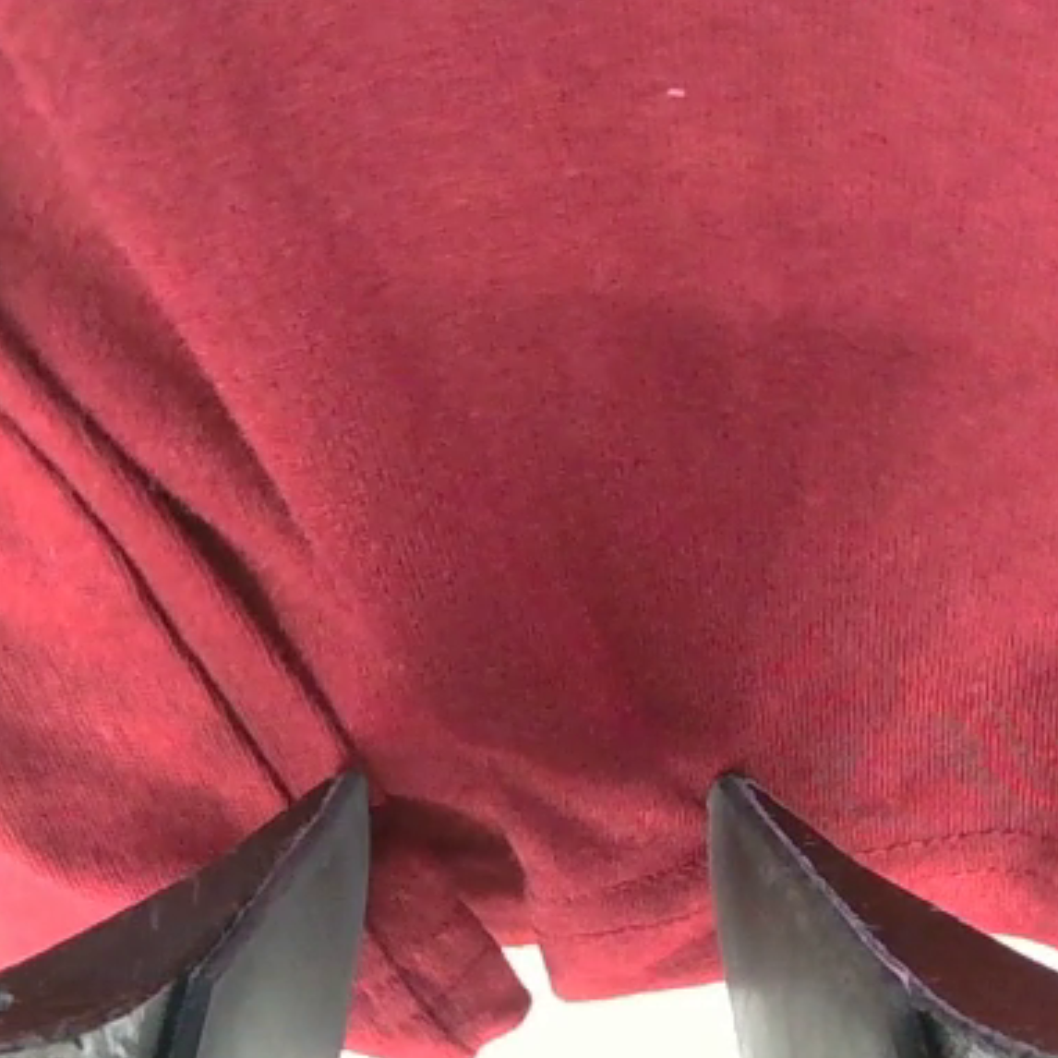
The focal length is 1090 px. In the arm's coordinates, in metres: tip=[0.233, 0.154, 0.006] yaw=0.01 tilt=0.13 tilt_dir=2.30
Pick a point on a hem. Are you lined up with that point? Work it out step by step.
Hem: at (967, 859)
Where the gripper would land: (535, 804)
Gap right in the image ≈ 0.060 m
Gap up in the image ≈ -0.006 m
Image right, in the arm's axes = (cos(yaw), sin(yaw)) = (cos(0.01), sin(0.01)) = (1.000, 0.010)
Image up, in the arm's axes = (-sin(yaw), cos(yaw)) = (-0.010, 1.000)
Move = gap right × image right + gap up × image up = 0.060 × (1.000, 0.010) + (-0.006) × (-0.010, 1.000) = (0.060, -0.005) m
Goal = tip + move = (0.233, 0.154) + (0.060, -0.005) = (0.293, 0.149) m
Distance to move = √(0.060² + (-0.005)²) = 0.060 m
Lined up (within 0.02 m)? 0.060 ≥ 0.02, so no
